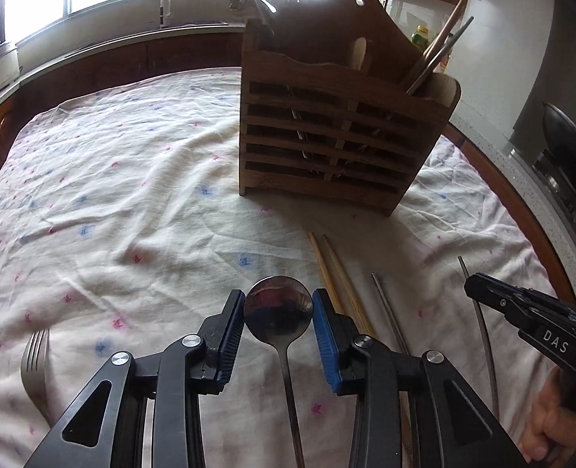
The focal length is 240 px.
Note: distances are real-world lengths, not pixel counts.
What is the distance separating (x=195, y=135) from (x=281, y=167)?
4.77 inches

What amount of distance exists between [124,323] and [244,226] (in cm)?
10.8

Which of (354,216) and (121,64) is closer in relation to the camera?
(354,216)

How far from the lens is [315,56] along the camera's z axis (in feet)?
0.501

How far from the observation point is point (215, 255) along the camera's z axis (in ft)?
0.520

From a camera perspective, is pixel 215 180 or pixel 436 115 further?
pixel 215 180

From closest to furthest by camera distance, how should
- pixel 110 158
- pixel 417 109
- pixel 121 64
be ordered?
pixel 417 109 < pixel 110 158 < pixel 121 64

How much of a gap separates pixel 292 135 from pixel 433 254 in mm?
161

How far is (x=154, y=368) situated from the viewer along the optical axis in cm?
6.3

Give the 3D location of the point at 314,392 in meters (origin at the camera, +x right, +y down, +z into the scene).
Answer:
(0.016, 0.088, 0.116)

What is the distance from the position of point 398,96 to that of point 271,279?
5.31 inches

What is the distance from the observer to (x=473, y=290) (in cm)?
14.8

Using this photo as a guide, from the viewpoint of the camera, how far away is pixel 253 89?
0.425 feet

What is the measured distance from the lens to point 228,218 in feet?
0.591

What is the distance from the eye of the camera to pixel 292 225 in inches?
7.35

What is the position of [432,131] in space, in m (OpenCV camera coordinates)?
(0.105, -0.074, 0.144)

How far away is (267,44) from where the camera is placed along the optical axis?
12.4cm

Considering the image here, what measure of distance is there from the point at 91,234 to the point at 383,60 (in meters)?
0.272

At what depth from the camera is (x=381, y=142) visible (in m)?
0.156

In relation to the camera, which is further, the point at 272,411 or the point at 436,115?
the point at 436,115

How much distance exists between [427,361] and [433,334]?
112 mm

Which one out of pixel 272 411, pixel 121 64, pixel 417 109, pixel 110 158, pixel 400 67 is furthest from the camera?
pixel 121 64

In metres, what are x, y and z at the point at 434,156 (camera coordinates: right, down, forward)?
(0.230, -0.121, 0.320)
